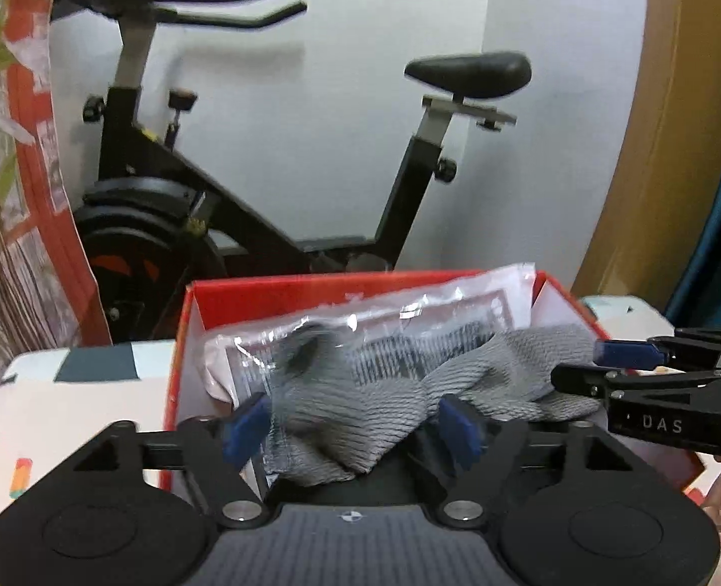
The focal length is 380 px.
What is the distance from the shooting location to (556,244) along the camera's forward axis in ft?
2.222

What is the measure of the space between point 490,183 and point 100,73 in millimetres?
1031

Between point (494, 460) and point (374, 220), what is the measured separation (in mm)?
1014

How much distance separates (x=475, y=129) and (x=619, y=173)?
1.718 ft

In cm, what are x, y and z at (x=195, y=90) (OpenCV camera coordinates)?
(-39.5, -49.6, 74.9)

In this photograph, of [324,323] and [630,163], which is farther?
[630,163]

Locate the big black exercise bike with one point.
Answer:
[246, 226]

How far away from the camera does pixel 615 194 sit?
1.659 ft

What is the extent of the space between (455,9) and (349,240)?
691 millimetres

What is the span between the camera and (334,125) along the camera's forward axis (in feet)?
2.906

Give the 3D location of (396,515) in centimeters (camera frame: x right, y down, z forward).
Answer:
(0.6, 3.8, 5.6)

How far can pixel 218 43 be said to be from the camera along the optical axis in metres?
0.699

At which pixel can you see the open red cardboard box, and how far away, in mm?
[359, 287], 273 mm

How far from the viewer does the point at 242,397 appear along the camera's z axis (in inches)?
9.07

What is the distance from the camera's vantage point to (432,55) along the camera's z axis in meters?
0.824

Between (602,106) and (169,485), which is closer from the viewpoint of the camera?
(169,485)

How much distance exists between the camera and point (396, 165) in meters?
0.984

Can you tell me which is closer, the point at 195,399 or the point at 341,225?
the point at 195,399

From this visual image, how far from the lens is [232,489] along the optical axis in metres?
0.062
